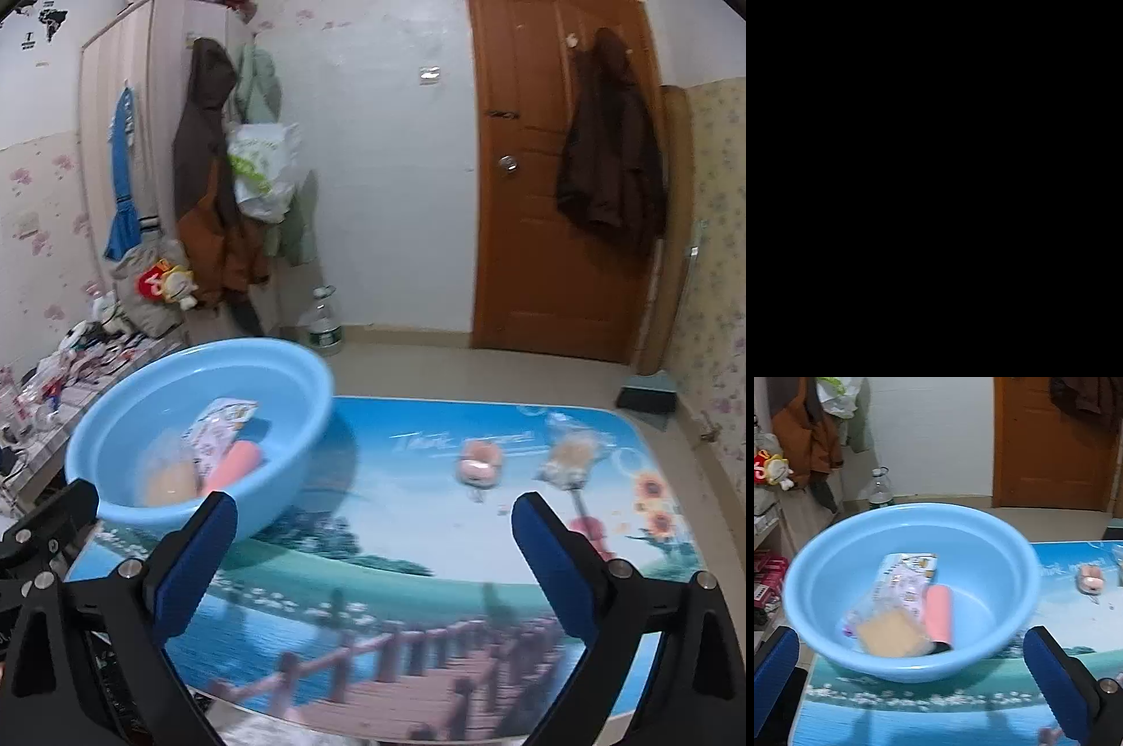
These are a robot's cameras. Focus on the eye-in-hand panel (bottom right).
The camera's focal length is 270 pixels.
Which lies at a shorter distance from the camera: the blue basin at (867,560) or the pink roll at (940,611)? the pink roll
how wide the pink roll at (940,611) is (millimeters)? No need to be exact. 34 mm
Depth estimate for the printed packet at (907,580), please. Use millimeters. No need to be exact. 330 mm
